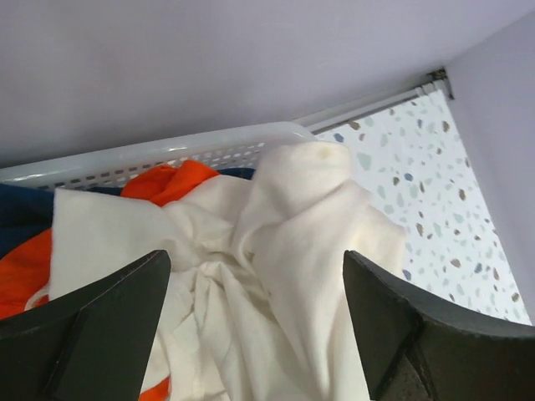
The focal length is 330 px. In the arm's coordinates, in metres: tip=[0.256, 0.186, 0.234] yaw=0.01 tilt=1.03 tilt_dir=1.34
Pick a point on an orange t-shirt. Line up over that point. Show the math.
Orange t-shirt: at (25, 267)
Where the gripper would land: (205, 254)
Gap right in the image ≈ -0.122 m
Gap up in the image ≈ -0.010 m
Image right, in the arm's axes = (cos(yaw), sin(yaw)) = (cos(0.01), sin(0.01)) = (1.000, 0.010)
Image up, in the arm's axes = (-sin(yaw), cos(yaw)) = (-0.010, 1.000)
Move = gap right * image right + gap up * image up = -0.122 * (1.000, 0.010) + (-0.010) * (-0.010, 1.000) = (-0.122, -0.011) m
Target = tip + move = (0.256, 0.186) + (-0.122, -0.011) = (0.134, 0.175) m
Length of the move = sqrt((-0.122)^2 + (-0.011)^2) = 0.122 m
Lined up before the move (within 0.02 m)? 0.122 >= 0.02, so no
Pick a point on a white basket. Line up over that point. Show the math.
White basket: at (236, 146)
Where the gripper would land: (205, 254)
Gap right in the image ≈ 0.027 m
Gap up in the image ≈ 0.094 m
Image right, in the arm's axes = (cos(yaw), sin(yaw)) = (cos(0.01), sin(0.01)) = (1.000, 0.010)
Image up, in the arm's axes = (-sin(yaw), cos(yaw)) = (-0.010, 1.000)
Move = gap right * image right + gap up * image up = 0.027 * (1.000, 0.010) + 0.094 * (-0.010, 1.000) = (0.026, 0.094) m
Target = tip + move = (0.256, 0.186) + (0.026, 0.094) = (0.282, 0.280) m
Length of the move = sqrt(0.026^2 + 0.094^2) = 0.098 m
Lined up before the move (within 0.02 m)? 0.098 >= 0.02, so no
